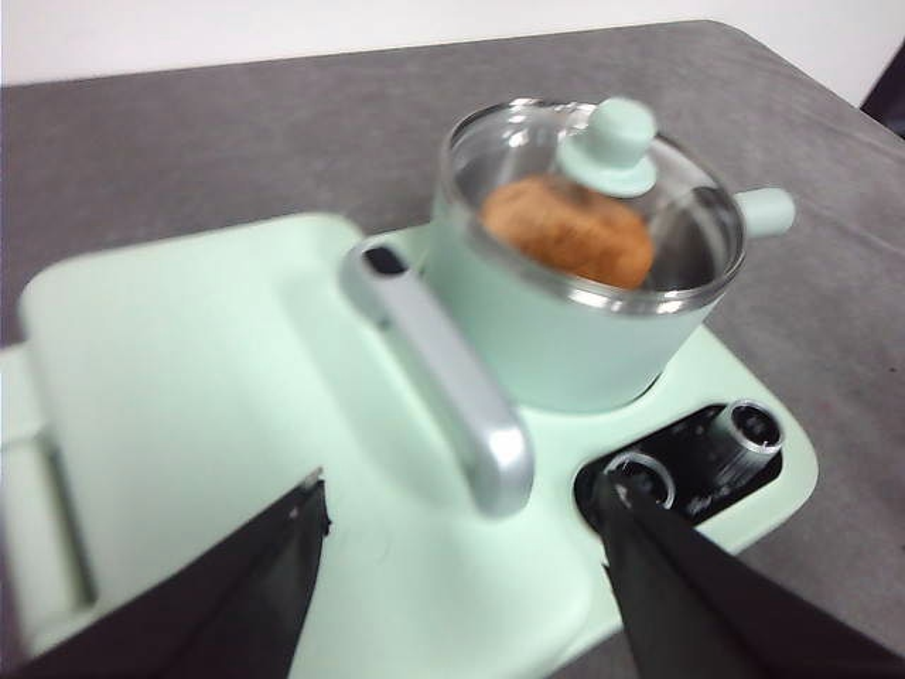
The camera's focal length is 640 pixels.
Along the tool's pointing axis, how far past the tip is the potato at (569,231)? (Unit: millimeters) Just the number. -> 210
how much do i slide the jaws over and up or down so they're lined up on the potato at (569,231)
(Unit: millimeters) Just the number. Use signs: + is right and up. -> (+51, +11)
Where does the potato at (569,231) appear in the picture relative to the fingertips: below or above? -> above
